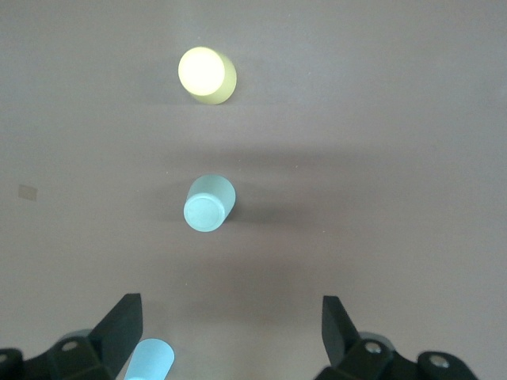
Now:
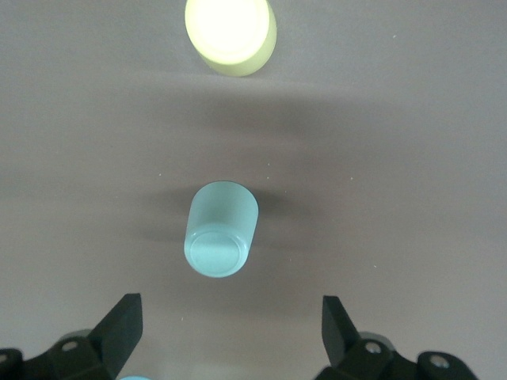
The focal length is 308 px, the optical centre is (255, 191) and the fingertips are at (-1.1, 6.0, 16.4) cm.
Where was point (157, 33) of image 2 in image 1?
[162, 81]
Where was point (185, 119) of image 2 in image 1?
[183, 134]
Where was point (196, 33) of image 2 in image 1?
[184, 80]
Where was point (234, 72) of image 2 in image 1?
[210, 101]
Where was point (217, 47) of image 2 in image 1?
[196, 86]
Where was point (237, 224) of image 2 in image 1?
[218, 194]
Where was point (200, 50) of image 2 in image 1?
[187, 89]
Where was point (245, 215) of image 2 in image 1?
[225, 192]
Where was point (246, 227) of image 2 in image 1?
[226, 198]
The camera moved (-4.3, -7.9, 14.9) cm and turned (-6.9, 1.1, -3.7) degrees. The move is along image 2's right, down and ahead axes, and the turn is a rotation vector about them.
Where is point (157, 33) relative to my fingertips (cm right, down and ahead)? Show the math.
Same point in image 1: (162, 81)
Lens distortion: small
Without the rotation = (162, 81) rotated by (6.9, -1.1, 3.7) degrees = (159, 30)
Disparity in y = 30 - 33 = -3 px, too small to triangulate
Estimated depth: about 27.8 cm
Right of the camera: about -9.0 cm
Down from the camera: about -14.4 cm
From the fingertips = (right, down, depth) - fingertips = (-9.0, -14.4, 27.8) - (-1.1, 6.0, 16.4) = (-7.9, -20.4, 11.4) cm
Between the fingers? no
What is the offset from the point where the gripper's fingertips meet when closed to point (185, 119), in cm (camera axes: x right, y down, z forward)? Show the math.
Same point in image 1: (183, 134)
Lens distortion: small
Without the rotation = (183, 134) rotated by (6.9, -1.1, 3.7) degrees = (180, 89)
Disparity in y = 89 - 119 = -30 px
Pixels from centre = 89 - 191 = -102 px
Depth = (focal length * move down - pixels from centre * move ahead) / disparity = (308 * (-7.9) - (-102) * 14.9) / (-30) = (-2433.2 - (-1519.8)) / (-30) = -913.4 / (-30) = 30.4 cm
Right of the camera = (x - centre x) * depth / focal length = (185 - 255) * 30.4 / 308 = -6.9 cm
Down from the camera = (y - centre y) * depth / focal length = (119 - 191) * 30.4 / 308 = -7.1 cm
From the fingertips = (right, down, depth) - fingertips = (-6.9, -7.1, 30.4) - (-1.1, 6.0, 16.4) = (-5.8, -13.1, 14.0) cm
Between the fingers? no
